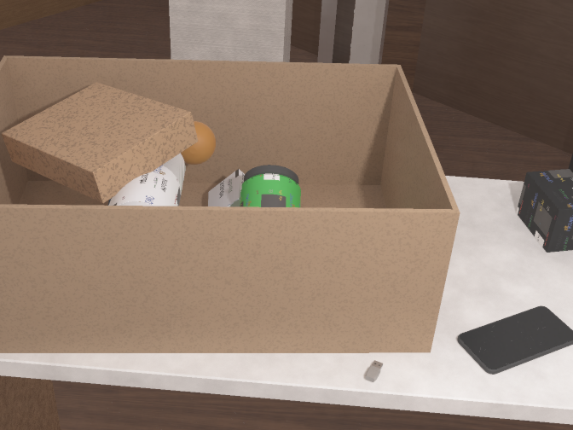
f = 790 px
How far away does pixel x=245, y=115 sit from the point where this was shot in cm?
The z-distance from the camera to pixel x=245, y=115 is 124.5 centimeters.
Along the viewing direction, how far away is the phone @ x=517, y=339 in cm?
The z-distance from the camera to the phone @ x=517, y=339 is 103.0 centimeters.
distance from camera to the USB stick @ x=373, y=371 in cm?
Looking through the camera, the USB stick @ x=373, y=371 is about 97.1 centimeters away.
Which one is closer to the lens, pixel x=361, y=285 or pixel x=78, y=200, in this image?
Looking at pixel x=361, y=285 and pixel x=78, y=200, what sits nearer the lens is pixel x=361, y=285.
Of the two, pixel x=263, y=51 and the box @ x=101, y=139, which one is farther back?
Out of pixel x=263, y=51 and the box @ x=101, y=139, the one further from the camera is pixel x=263, y=51.
Compared with pixel x=157, y=72, is pixel x=349, y=324 farther from the camera? Write 1 for yes and 0 for no.
0
How far away from the viewer does pixel x=325, y=189 sit in cm?
Seen from the camera, pixel x=325, y=189 lies at a depth of 131.4 centimeters.
